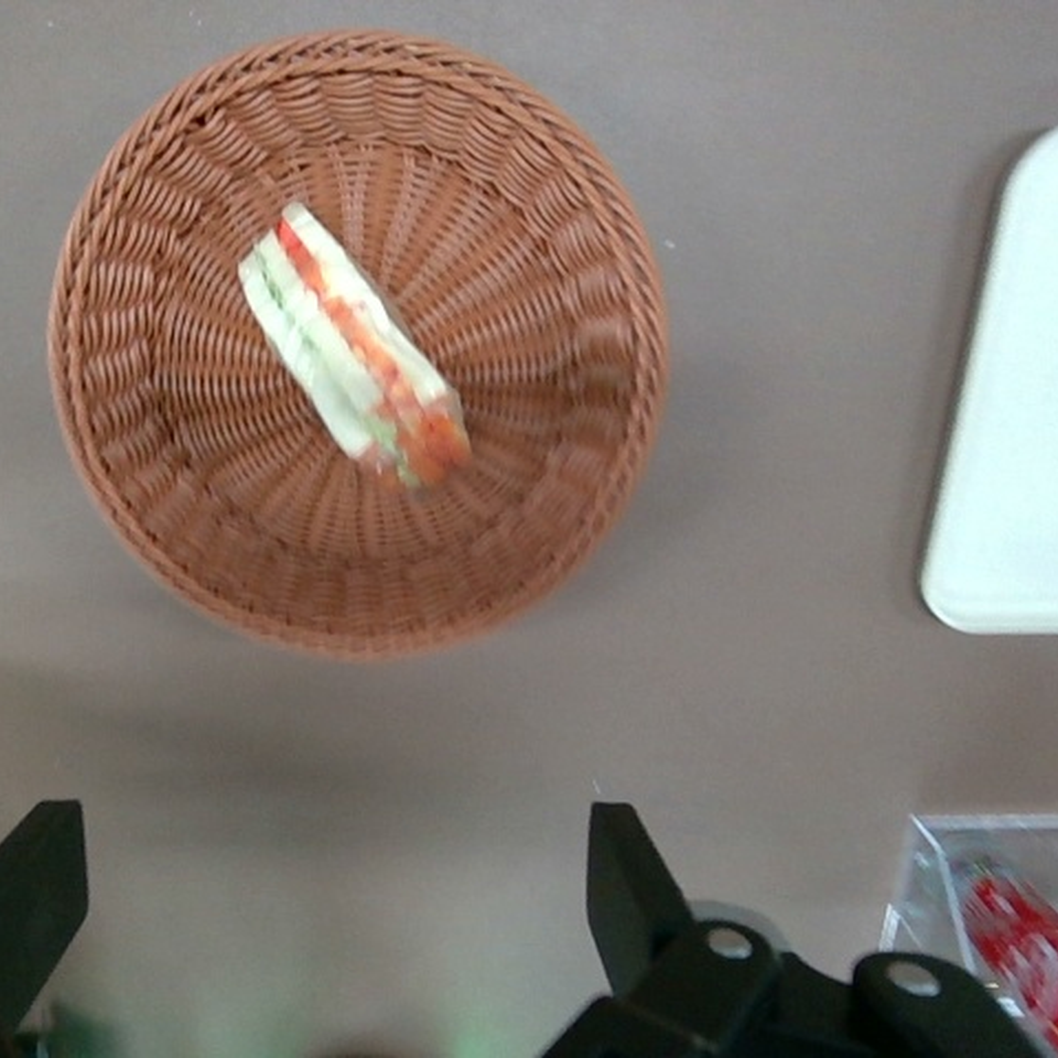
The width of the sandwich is 5 centimetres.
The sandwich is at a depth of 35 centimetres.
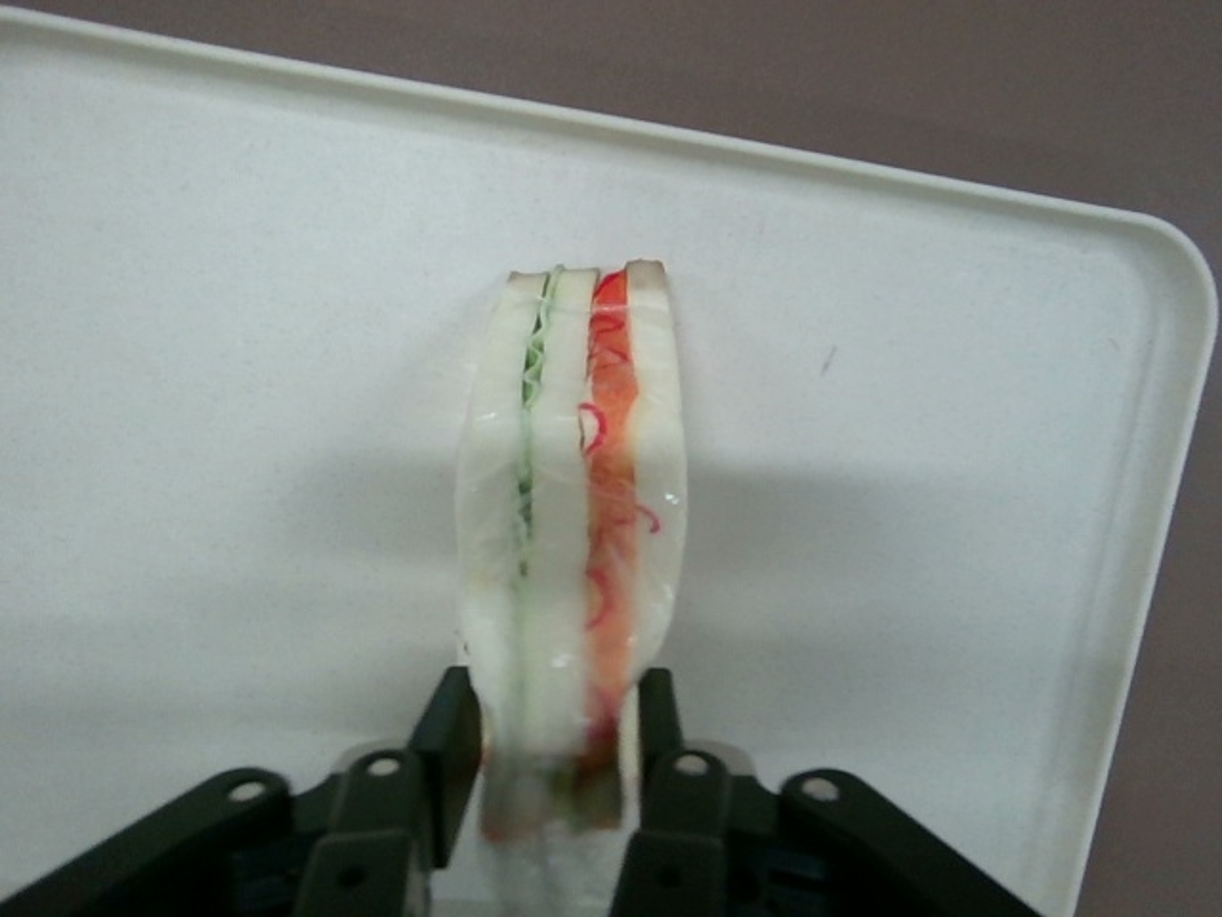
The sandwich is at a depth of 15 centimetres.
